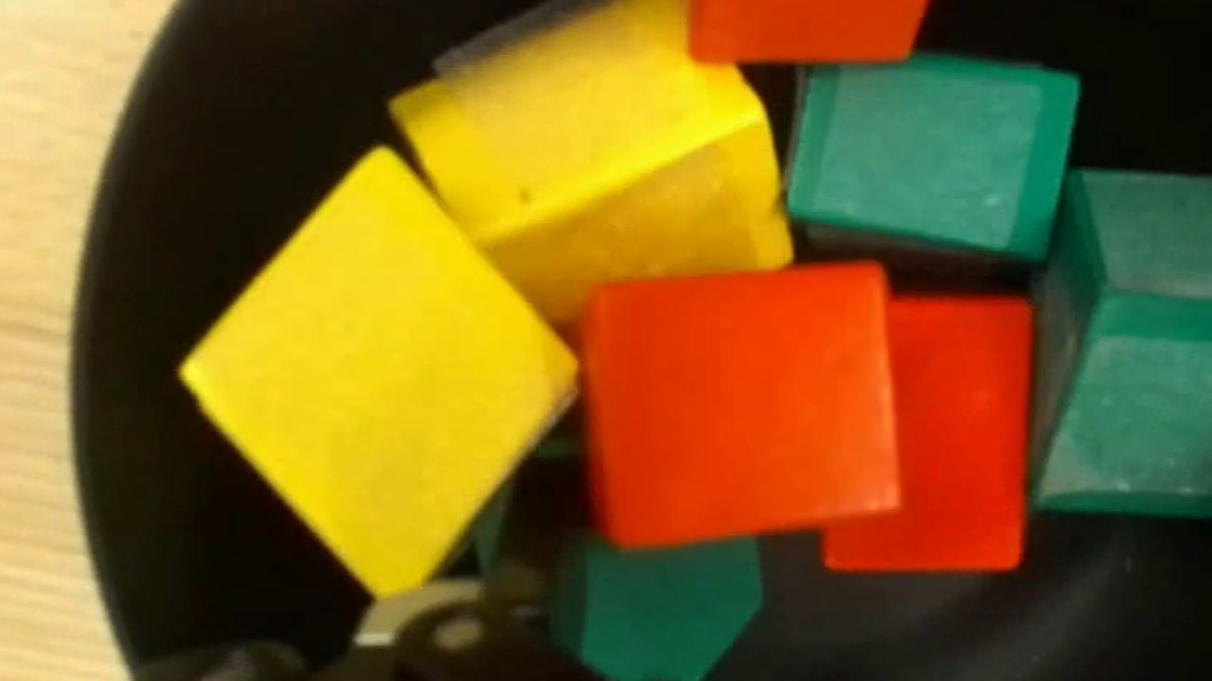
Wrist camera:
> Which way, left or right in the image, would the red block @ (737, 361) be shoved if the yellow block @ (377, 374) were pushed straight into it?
right
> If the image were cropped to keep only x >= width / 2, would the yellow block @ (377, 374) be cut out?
yes
